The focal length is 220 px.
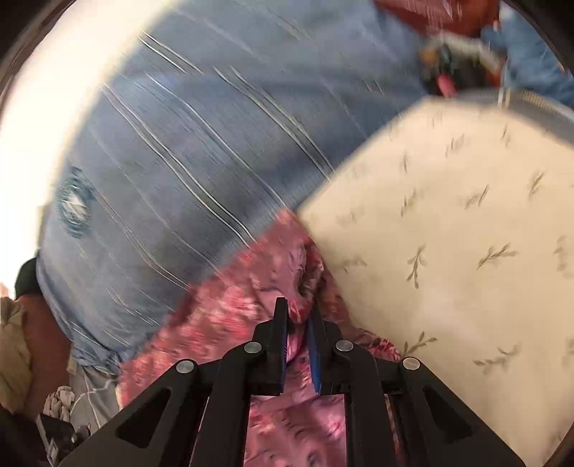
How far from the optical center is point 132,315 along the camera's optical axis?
1.237 ft

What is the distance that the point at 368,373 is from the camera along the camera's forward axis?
6.3cm

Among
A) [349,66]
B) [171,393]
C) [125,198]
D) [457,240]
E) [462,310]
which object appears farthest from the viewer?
[125,198]

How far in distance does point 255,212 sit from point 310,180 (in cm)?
9.2

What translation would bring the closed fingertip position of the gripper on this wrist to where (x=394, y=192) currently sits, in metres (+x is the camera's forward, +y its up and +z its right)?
(0.037, 0.080, 0.085)

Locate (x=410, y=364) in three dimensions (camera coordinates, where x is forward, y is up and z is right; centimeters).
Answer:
(6.6, -4.5, 4.5)

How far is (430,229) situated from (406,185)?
0.049 metres

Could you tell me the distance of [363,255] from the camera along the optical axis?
0.514 ft

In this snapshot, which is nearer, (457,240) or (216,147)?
(457,240)

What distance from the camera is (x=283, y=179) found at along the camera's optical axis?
29.9 cm

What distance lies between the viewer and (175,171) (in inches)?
11.29

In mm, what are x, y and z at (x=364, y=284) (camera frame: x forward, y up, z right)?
(143, -27, 50)

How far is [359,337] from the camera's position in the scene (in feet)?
0.359

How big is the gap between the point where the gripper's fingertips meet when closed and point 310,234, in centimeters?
9.2

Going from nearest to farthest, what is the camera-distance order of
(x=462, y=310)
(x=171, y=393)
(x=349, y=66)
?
(x=171, y=393), (x=462, y=310), (x=349, y=66)

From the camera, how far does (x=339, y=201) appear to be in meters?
0.205

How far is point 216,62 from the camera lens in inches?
8.78

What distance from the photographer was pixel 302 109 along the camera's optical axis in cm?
25.7

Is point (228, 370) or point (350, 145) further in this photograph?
point (350, 145)

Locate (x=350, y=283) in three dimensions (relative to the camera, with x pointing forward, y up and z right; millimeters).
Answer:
(151, -27, 42)

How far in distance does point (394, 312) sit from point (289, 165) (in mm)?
236

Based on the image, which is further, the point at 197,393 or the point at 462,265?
the point at 462,265

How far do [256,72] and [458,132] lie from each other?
257 millimetres

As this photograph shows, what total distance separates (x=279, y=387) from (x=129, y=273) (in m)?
0.415

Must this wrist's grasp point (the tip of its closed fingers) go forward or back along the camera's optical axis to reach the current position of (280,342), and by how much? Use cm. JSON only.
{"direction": "back", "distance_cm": 4.4}

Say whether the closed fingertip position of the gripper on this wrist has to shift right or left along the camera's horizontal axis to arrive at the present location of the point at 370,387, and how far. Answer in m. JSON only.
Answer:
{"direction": "right", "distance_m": 0.024}

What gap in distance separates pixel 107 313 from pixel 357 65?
0.689 m
